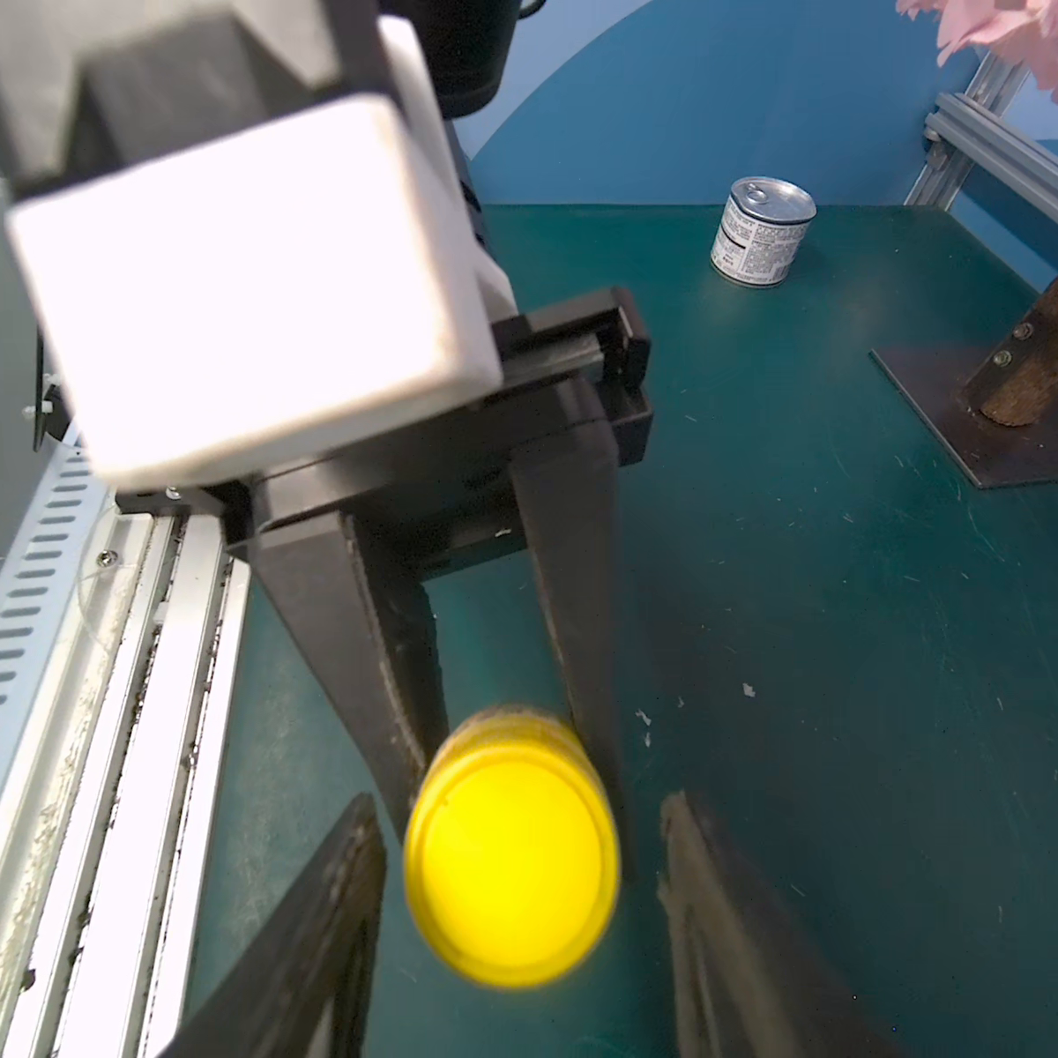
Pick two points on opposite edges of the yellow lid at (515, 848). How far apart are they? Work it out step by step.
Physical span ≈ 3.2 cm
Edge pixels: (405, 848), (617, 848)
Apparent span = 617 - 405 = 212 px
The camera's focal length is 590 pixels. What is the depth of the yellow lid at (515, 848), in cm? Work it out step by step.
Distance from the camera = focal length * physical span / apparent span = 590 * 3.2 / 212 = 8.9 cm
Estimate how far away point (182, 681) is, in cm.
29.7
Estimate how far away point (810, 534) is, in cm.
38.7
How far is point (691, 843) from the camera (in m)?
0.083
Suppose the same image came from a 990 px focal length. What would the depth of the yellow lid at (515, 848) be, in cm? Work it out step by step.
Distance from the camera = focal length * physical span / apparent span = 990 * 3.2 / 212 = 14.9 cm
